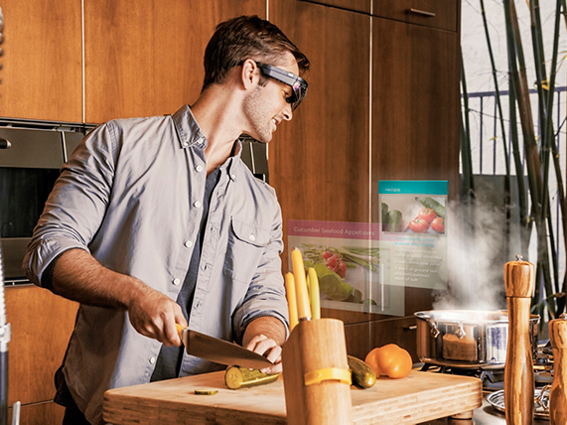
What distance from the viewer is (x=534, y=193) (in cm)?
343

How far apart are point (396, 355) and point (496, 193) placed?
2522mm

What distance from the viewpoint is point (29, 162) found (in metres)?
2.20

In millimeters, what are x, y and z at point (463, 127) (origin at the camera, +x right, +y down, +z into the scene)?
(918, -434, 3646)

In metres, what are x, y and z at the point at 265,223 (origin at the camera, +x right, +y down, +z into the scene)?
(-0.04, 0.02, 1.53)

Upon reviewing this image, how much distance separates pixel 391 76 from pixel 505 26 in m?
0.61

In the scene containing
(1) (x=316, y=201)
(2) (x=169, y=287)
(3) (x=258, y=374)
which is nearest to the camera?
(3) (x=258, y=374)

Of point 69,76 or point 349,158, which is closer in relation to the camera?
point 69,76

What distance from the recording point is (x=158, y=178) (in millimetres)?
1363

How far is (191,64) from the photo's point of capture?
2.63m

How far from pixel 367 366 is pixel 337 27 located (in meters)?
2.34

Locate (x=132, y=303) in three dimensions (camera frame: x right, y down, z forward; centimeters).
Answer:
(-24, 14, 111)

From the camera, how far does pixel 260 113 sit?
4.98ft

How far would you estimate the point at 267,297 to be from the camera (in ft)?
4.82

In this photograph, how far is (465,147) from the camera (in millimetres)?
3658

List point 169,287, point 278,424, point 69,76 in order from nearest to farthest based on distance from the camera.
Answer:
1. point 278,424
2. point 169,287
3. point 69,76

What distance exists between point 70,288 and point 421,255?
238cm

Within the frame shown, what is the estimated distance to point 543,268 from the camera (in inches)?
134

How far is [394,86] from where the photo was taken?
3.43 meters

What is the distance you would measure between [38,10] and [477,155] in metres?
2.27

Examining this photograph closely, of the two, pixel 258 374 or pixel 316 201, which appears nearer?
pixel 258 374

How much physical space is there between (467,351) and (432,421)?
157mm

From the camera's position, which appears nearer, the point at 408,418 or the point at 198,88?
the point at 408,418
